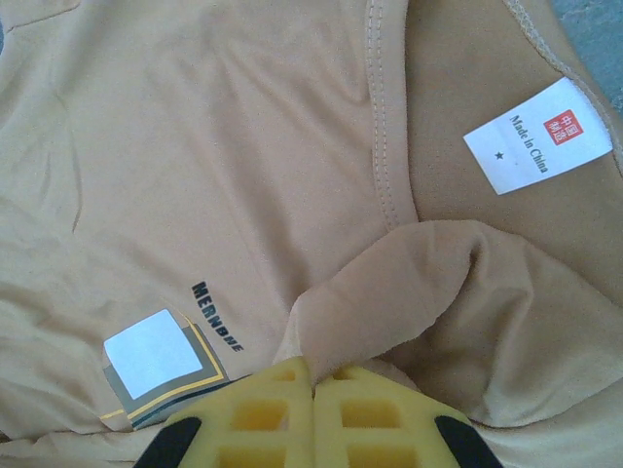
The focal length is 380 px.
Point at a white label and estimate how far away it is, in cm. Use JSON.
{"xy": [555, 132], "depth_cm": 12.5}
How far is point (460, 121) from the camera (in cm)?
13.7
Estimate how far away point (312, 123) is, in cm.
16.0
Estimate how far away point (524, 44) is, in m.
0.12
